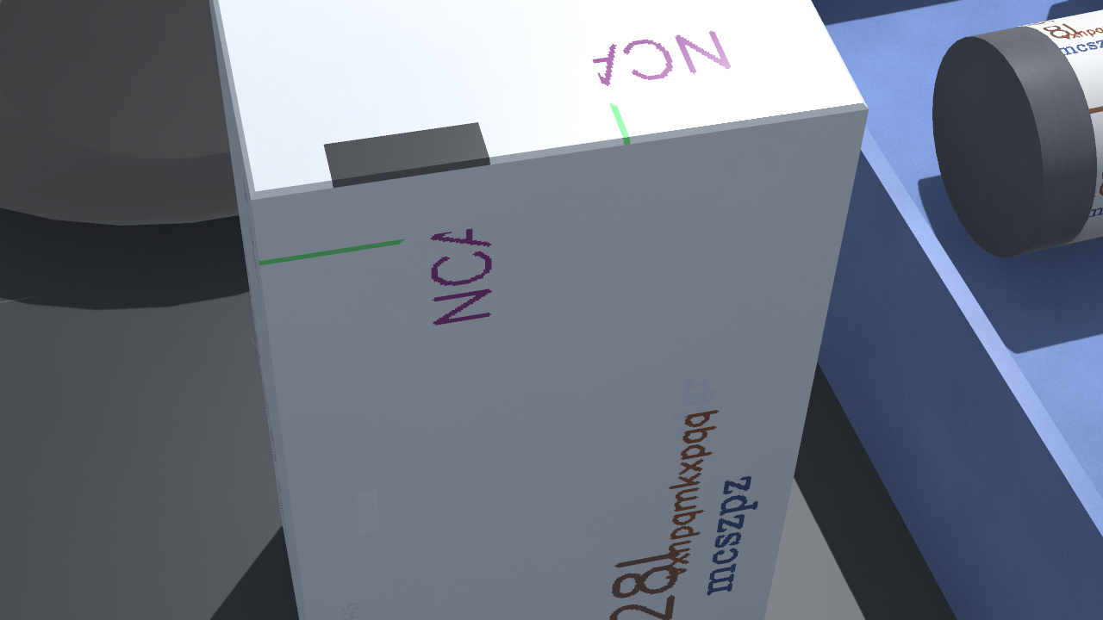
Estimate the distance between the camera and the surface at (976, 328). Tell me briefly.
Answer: 38.8 cm, roughly.
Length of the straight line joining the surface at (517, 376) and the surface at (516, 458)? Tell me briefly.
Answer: Around 2.3 cm, point to point.
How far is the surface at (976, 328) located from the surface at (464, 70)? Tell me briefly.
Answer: Close to 15.0 cm.
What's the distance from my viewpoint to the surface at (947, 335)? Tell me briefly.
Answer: Its depth is about 40.1 cm.
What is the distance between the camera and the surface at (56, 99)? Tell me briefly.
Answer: Around 53.4 cm.
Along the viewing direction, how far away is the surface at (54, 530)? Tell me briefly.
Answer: Estimated at 43.8 cm.
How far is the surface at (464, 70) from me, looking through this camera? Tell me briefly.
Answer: Roughly 28.7 cm from the viewpoint.
